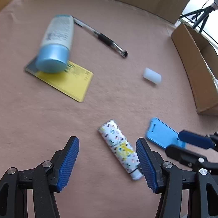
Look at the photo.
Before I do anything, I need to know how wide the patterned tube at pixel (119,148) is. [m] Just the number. 0.023
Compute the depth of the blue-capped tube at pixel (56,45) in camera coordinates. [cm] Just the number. 14.7
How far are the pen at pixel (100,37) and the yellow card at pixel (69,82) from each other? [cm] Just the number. 10.8
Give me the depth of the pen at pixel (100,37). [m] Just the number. 0.207
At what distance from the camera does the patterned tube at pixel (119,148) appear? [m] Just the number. 0.144
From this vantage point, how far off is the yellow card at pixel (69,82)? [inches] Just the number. 6.5
